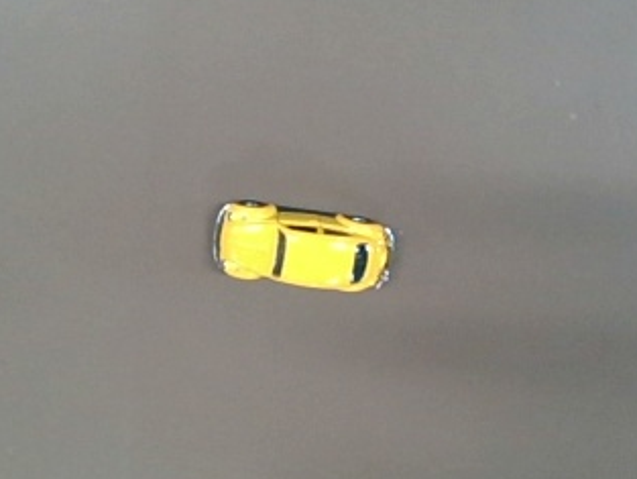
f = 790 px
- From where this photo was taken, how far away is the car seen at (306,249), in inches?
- Around 18.7 inches.
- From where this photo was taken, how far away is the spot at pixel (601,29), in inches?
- Around 19.0 inches.
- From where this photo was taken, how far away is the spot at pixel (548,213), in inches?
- Around 20.1 inches.
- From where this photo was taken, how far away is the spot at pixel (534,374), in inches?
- Around 21.2 inches.
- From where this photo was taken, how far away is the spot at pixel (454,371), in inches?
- Around 21.1 inches.
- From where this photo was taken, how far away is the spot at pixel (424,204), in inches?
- Around 19.9 inches.
